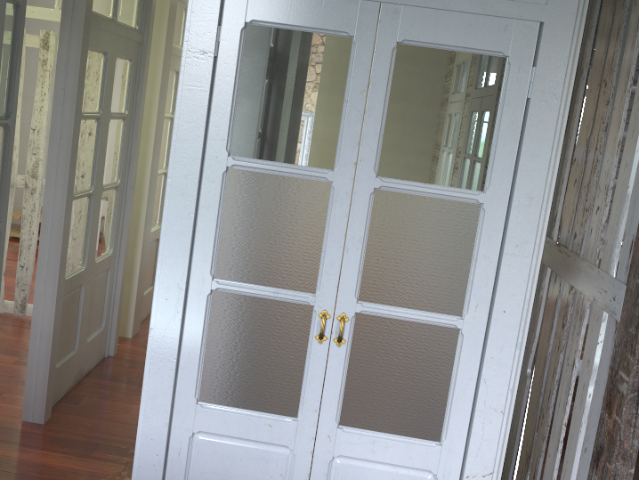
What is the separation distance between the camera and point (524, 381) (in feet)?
12.0

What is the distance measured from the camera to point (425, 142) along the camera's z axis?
2.63m

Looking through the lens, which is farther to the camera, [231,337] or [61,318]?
[61,318]

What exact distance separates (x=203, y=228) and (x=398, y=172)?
0.69 metres

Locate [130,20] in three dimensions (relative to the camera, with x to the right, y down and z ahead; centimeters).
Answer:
(-131, -152, 535)

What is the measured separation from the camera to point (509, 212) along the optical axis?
264 cm

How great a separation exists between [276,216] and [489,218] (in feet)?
2.33

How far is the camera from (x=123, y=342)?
560 cm

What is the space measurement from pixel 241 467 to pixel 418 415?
66 cm

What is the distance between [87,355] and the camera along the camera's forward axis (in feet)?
15.9

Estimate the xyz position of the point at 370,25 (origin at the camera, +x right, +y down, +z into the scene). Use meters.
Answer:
(0.17, -0.70, 2.56)

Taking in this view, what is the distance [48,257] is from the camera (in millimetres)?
3959

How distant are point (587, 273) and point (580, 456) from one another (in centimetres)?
65

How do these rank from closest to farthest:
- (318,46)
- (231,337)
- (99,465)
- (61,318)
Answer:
(318,46), (231,337), (99,465), (61,318)

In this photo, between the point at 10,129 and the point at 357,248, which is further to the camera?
the point at 10,129

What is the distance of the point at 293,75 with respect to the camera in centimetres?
261

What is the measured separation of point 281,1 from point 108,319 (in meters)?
3.18

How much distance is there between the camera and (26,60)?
898 cm

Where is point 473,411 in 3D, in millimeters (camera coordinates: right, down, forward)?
(527, 591, 2768)

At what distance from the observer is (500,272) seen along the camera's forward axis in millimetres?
2656

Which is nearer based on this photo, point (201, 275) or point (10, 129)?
point (201, 275)

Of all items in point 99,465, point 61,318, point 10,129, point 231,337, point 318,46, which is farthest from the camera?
point 61,318

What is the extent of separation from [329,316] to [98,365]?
9.27ft
